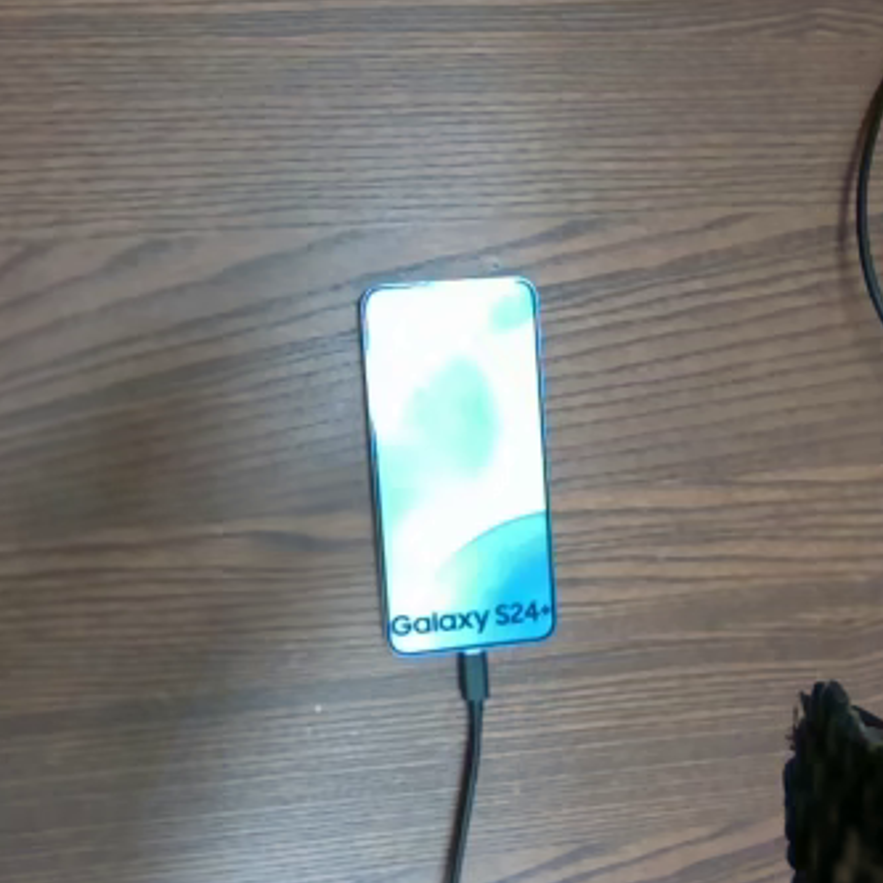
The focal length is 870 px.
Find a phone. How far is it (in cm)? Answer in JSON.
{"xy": [454, 391], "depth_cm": 36.7}
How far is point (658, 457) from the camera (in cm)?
39.1
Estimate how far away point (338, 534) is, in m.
0.372
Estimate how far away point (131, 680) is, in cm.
36.2
